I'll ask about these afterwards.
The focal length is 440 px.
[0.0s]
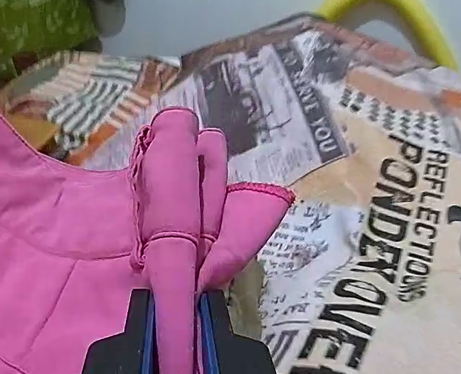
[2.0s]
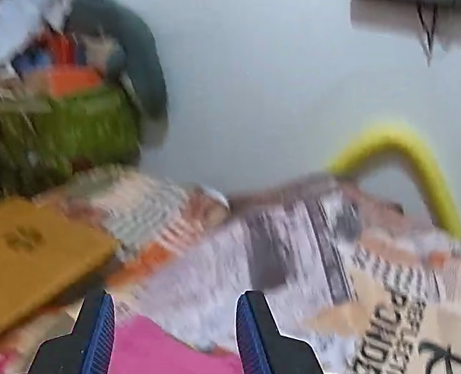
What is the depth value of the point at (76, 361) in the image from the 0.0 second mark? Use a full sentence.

The camera is separated from the point at (76, 361) in the image from the 0.0 second mark by 13.0cm.

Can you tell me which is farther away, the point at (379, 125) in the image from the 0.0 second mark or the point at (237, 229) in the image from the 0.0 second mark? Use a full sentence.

Between the point at (379, 125) in the image from the 0.0 second mark and the point at (237, 229) in the image from the 0.0 second mark, the object deeper in the scene is the point at (379, 125) in the image from the 0.0 second mark.

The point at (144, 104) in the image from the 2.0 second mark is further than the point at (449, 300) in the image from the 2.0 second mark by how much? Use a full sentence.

Relative to the point at (449, 300) in the image from the 2.0 second mark, the point at (144, 104) in the image from the 2.0 second mark is further back by 109.6cm.

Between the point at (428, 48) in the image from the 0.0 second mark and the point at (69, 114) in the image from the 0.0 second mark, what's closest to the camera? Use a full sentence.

Of the point at (428, 48) in the image from the 0.0 second mark and the point at (69, 114) in the image from the 0.0 second mark, the shallower in depth is the point at (69, 114) in the image from the 0.0 second mark.

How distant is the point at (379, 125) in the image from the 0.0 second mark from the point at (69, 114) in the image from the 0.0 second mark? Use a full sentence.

The Euclidean distance from the point at (69, 114) in the image from the 0.0 second mark to the point at (379, 125) in the image from the 0.0 second mark measures 55.4cm.

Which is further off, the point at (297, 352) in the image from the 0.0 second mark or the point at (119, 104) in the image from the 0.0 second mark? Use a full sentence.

Looking at the point at (297, 352) in the image from the 0.0 second mark and the point at (119, 104) in the image from the 0.0 second mark, the one further back is the point at (119, 104) in the image from the 0.0 second mark.

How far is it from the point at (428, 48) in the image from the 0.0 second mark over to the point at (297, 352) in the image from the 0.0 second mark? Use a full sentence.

The Euclidean distance from the point at (428, 48) in the image from the 0.0 second mark to the point at (297, 352) in the image from the 0.0 second mark measures 115.8cm.

